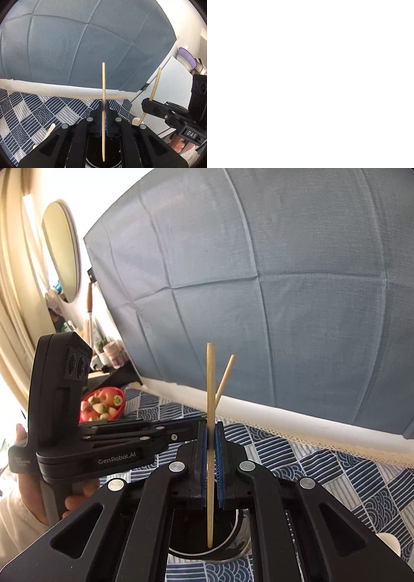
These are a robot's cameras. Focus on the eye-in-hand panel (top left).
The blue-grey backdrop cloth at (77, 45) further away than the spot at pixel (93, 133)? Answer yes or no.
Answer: yes
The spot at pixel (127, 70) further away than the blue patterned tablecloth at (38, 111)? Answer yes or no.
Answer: yes
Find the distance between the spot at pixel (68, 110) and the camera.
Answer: around 30.5 cm
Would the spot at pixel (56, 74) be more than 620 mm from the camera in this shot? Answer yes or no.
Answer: no
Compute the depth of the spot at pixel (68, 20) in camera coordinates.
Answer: around 17.4 cm
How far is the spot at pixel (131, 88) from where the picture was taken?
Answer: around 60.0 cm
